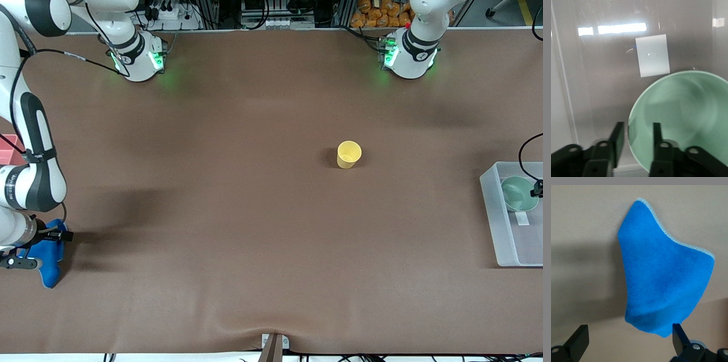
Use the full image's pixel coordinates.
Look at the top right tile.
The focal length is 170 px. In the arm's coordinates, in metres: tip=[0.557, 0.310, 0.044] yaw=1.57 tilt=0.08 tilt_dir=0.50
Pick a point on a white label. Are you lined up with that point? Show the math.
White label: at (653, 54)
Where the gripper would land: (638, 127)
Gap right in the image ≈ 0.019 m
Gap up in the image ≈ 0.079 m
Image right, in the arm's axes = (cos(yaw), sin(yaw)) = (cos(1.57), sin(1.57)) = (0.001, 1.000)
Image up, in the arm's axes = (-sin(yaw), cos(yaw)) = (-1.000, 0.001)
Move = gap right · image right + gap up · image up = 0.019 · (0.001, 1.000) + 0.079 · (-1.000, 0.001) = (-0.079, 0.019) m
Goal = tip + move = (0.557, 0.310) + (-0.079, 0.019) = (0.478, 0.329) m
Length of the move = √((-0.079)² + 0.019²) = 0.081 m
Lined up (within 0.02 m)? 0.081 ≥ 0.02, so no
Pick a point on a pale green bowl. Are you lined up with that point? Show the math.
Pale green bowl: at (695, 116)
Where the gripper would land: (638, 127)
Gap right in the image ≈ 0.071 m
Gap up in the image ≈ 0.000 m
Image right, in the arm's axes = (cos(yaw), sin(yaw)) = (cos(1.57), sin(1.57)) = (0.001, 1.000)
Image up, in the arm's axes = (-sin(yaw), cos(yaw)) = (-1.000, 0.001)
Move = gap right · image right + gap up · image up = 0.071 · (0.001, 1.000) + 0.000 · (-1.000, 0.001) = (0.000, 0.071) m
Goal = tip + move = (0.557, 0.310) + (0.000, 0.071) = (0.557, 0.381) m
Length of the move = √(0.000² + 0.071²) = 0.071 m
Lined up (within 0.02 m)? 0.071 ≥ 0.02, so no
